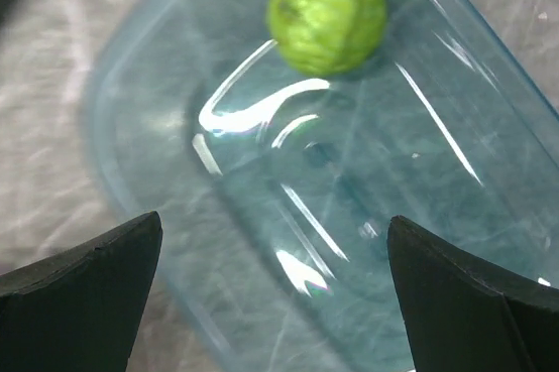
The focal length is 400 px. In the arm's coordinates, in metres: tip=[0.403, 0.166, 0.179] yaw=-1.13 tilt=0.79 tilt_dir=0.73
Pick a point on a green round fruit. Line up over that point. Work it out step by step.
Green round fruit: pixel (328, 10)
Spot straight below the gripper: (341, 173)
Error right in the image ~ 0.004 m
Error up in the image ~ 0.101 m
Image right, in the arm's axes = (cos(yaw), sin(yaw)) = (cos(-1.13), sin(-1.13)) = (0.427, -0.904)
Image up, in the arm's axes = (-sin(yaw), cos(yaw)) = (0.904, 0.427)
Move = error right * image right + error up * image up = 0.004 * (0.427, -0.904) + 0.101 * (0.904, 0.427) = (0.093, 0.040) m
Goal = tip + move = (0.403, 0.166) + (0.093, 0.040) = (0.496, 0.206) m
Distance to move = sqrt(0.093**2 + 0.040**2) = 0.101 m
Lined up before moving (within 0.02 m)? 0.101 >= 0.02, so no
